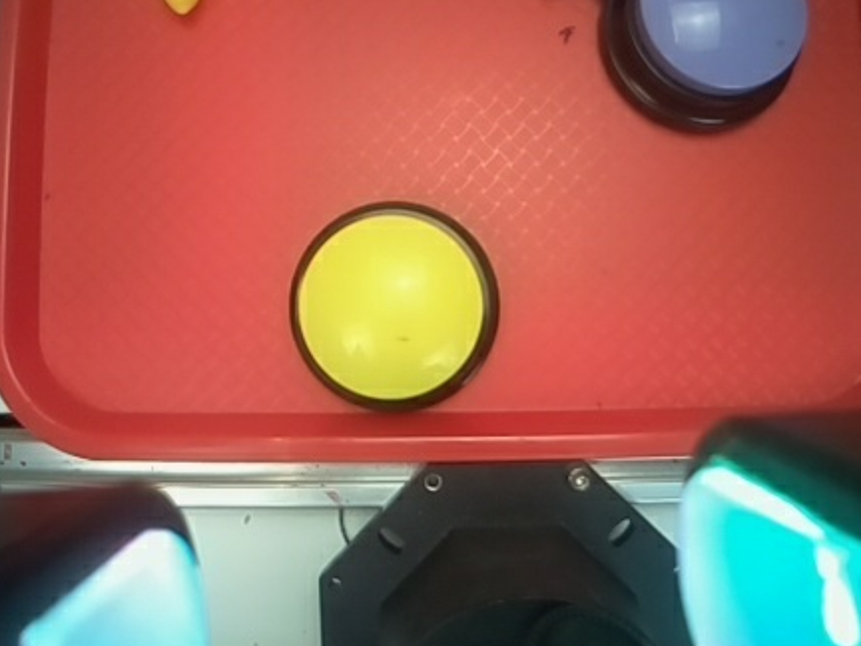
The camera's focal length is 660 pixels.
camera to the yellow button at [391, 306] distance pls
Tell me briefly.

The distance from the camera to the yellow button at [391, 306] is 9.8 inches.

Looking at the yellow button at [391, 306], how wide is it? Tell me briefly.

The yellow button at [391, 306] is roughly 3.1 inches across.

